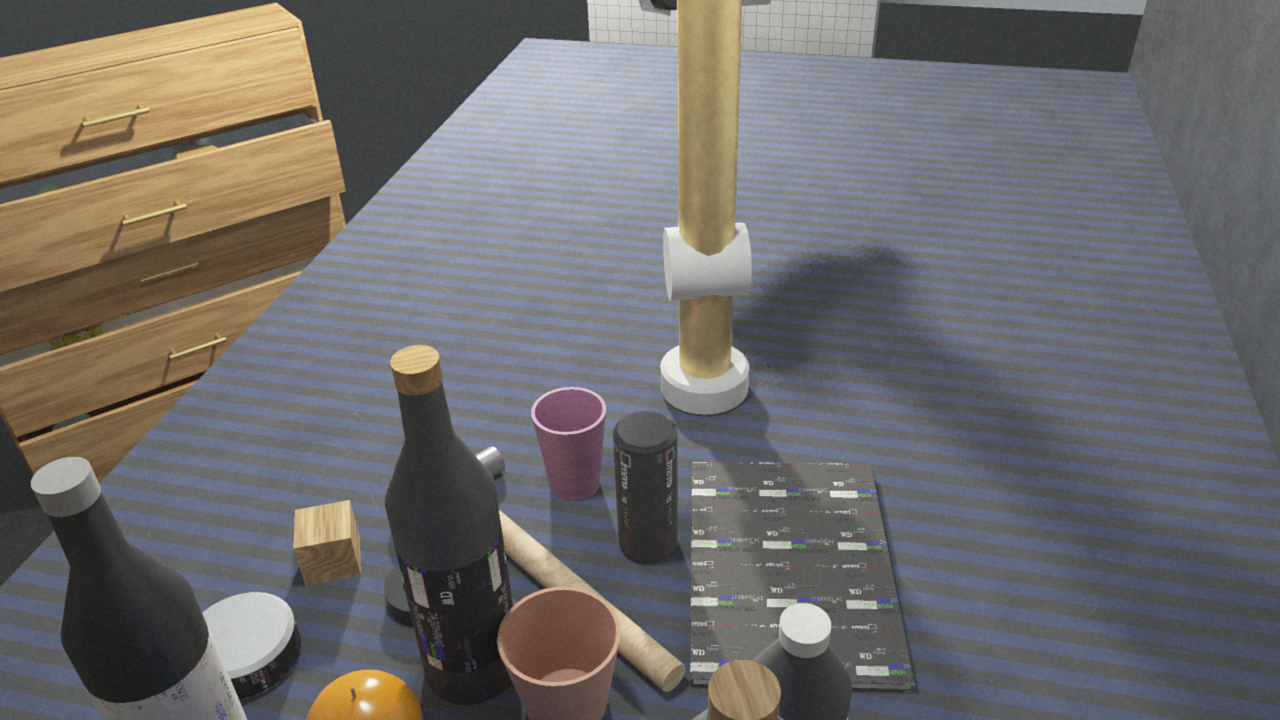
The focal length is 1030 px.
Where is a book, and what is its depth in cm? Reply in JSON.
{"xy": [789, 559], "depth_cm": 88.7}
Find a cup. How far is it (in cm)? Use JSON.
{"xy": [571, 449], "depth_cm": 91.8}
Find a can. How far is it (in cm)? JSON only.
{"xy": [254, 640], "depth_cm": 80.0}
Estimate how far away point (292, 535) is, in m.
0.94
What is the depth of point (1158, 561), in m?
0.89
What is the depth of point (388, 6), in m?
4.91
